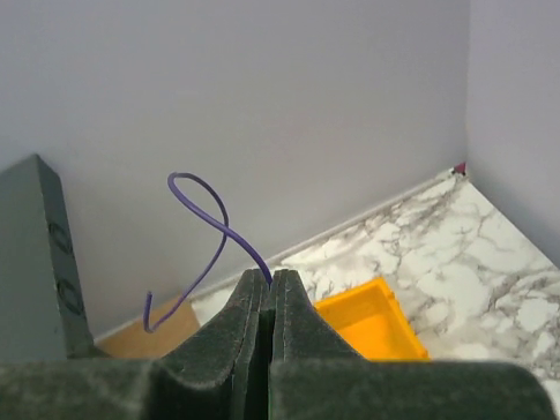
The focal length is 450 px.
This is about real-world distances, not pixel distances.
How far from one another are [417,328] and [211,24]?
0.469 m

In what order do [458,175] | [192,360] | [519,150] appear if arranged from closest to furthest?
1. [192,360]
2. [519,150]
3. [458,175]

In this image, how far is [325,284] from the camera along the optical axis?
70.9 centimetres

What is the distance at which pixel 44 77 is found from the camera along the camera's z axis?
48.9 centimetres

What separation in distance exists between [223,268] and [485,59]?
505 mm

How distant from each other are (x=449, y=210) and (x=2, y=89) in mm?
636

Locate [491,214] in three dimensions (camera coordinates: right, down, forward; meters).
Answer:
(0.335, 0.007, 0.707)

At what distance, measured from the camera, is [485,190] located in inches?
30.50

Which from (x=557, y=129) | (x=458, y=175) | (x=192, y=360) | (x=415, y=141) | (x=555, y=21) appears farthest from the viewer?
(x=458, y=175)

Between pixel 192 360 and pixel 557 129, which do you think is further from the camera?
pixel 557 129

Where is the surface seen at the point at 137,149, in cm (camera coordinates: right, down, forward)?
(-17.8, -7.6, 57.6)

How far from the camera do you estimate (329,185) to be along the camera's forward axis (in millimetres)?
724

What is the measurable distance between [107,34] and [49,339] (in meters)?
0.311

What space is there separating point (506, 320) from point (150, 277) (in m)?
0.526

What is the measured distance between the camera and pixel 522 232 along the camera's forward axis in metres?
0.702

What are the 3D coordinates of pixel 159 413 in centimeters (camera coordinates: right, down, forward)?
(-1.0, 1.6, 3.6)

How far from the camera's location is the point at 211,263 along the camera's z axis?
738 mm

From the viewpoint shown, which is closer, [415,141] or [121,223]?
[121,223]

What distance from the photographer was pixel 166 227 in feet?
2.197

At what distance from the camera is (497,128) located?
66.1cm

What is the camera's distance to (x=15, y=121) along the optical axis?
19.90 inches

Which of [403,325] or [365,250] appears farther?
[365,250]

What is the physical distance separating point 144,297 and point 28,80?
38.5cm
